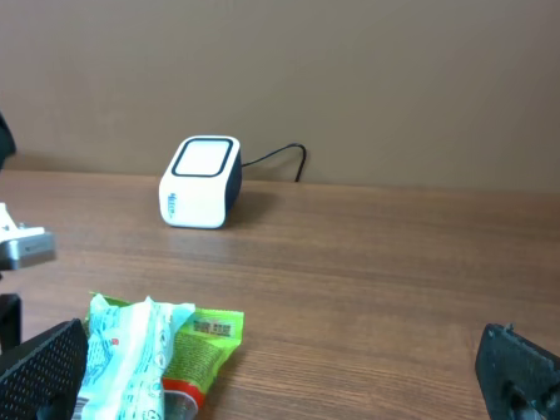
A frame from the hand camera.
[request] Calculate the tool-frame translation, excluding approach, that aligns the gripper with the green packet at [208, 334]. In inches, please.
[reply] 2.4 inches left / 6.5 inches down
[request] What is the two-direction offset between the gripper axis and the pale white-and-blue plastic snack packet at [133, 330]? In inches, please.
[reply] 4.2 inches left / 5.4 inches down
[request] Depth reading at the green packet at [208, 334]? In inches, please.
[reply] 12.8 inches
